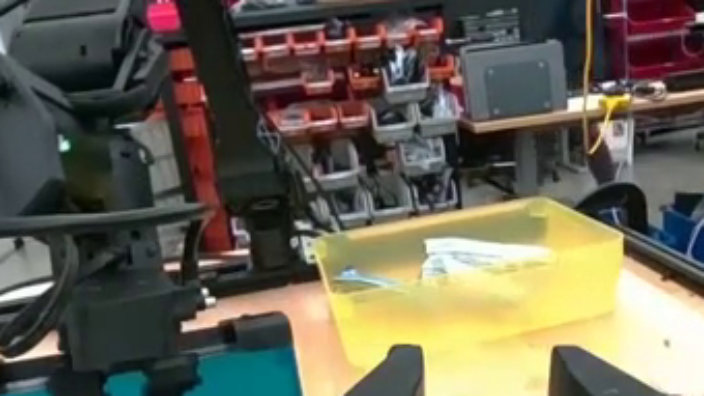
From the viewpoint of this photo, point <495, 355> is 51.6 cm away.
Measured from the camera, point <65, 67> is 36.0 cm away.
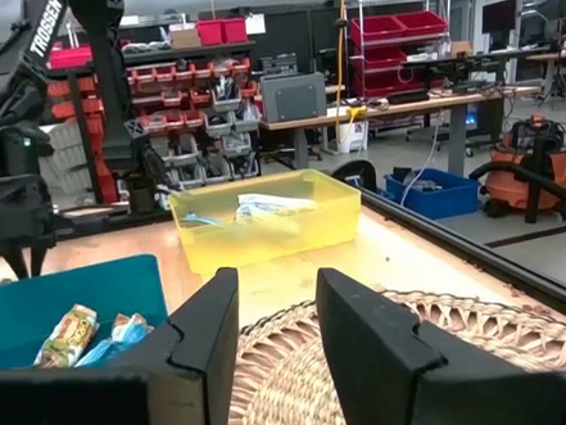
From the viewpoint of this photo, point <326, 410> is 30.9 cm away.
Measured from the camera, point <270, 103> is 240.4 cm away.
